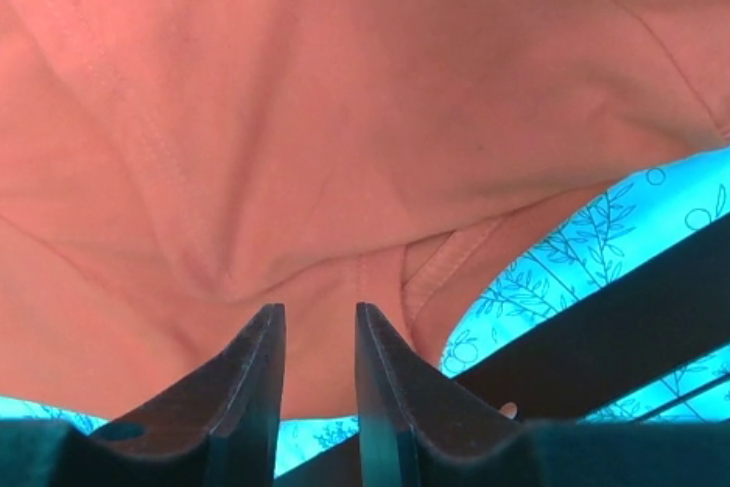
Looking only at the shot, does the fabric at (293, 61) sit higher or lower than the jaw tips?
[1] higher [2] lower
1
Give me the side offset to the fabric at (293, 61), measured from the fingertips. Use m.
0.010 meters to the left
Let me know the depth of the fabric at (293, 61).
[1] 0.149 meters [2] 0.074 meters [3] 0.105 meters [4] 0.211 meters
4
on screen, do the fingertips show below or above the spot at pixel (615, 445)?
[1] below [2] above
2
